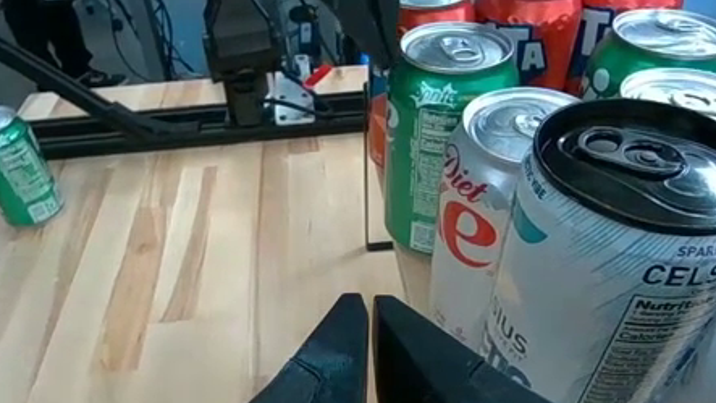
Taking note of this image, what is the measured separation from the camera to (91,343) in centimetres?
44.5

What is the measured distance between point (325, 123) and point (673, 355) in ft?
1.915

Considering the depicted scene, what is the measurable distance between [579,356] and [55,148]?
2.292 ft

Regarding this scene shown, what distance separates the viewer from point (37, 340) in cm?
44.8

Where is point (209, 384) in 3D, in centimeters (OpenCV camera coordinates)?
(-12.2, 15.0, 41.6)

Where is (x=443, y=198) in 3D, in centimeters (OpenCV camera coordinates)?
(3.5, -0.1, 21.9)

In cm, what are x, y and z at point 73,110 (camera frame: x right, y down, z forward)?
(-41.4, -13.2, 74.3)

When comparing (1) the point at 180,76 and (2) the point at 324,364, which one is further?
(1) the point at 180,76

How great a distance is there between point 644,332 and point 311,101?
62.2cm

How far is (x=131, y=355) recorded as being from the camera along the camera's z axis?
43.6 cm

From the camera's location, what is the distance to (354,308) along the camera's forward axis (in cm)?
9.7

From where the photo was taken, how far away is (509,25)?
31.6 centimetres

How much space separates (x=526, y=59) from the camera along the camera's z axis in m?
0.324

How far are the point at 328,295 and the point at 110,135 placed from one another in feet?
1.283

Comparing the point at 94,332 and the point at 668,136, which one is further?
the point at 94,332

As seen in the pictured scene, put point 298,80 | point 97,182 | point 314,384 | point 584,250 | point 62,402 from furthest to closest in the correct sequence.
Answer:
point 298,80 > point 97,182 > point 62,402 > point 584,250 > point 314,384

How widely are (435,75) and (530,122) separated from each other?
53mm

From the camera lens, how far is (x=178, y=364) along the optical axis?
0.429 meters

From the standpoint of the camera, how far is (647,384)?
14.5 cm

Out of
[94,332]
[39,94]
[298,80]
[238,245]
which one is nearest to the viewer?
[94,332]

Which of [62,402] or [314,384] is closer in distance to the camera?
[314,384]

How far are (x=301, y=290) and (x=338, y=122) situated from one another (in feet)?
0.905

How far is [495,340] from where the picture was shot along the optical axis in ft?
0.549
